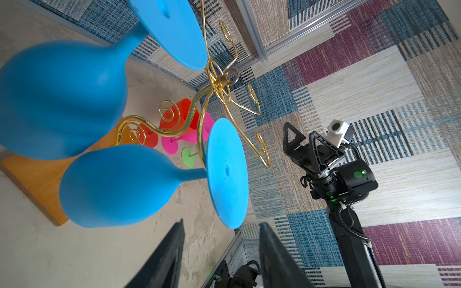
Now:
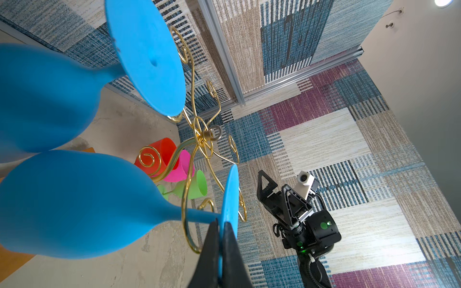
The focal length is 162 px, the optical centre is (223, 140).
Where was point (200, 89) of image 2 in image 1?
[216, 47]
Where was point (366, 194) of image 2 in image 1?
[411, 147]
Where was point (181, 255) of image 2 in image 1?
[211, 208]
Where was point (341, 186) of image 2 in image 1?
[379, 139]
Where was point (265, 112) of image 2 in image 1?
[291, 65]
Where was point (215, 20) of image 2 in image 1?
out of view
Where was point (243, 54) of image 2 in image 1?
out of view
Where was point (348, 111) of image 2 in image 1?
[396, 49]
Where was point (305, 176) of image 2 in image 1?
[337, 124]
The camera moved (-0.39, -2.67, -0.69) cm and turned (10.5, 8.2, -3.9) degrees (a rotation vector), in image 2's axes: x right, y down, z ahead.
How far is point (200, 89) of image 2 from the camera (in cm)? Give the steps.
Match in image 1: (216, 47)
Lens distortion: small, but non-square pixels can throw off triangulation
Depth ≈ 72.1 cm
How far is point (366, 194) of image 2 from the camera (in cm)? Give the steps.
Match in image 1: (411, 147)
Lens distortion: small
Without the rotation = (411, 147) rotated by (-10.5, -8.2, 3.9) degrees = (367, 185)
Disparity in y = 185 − 194 = -9 px, too small to triangulate
Depth ≈ 63.7 cm
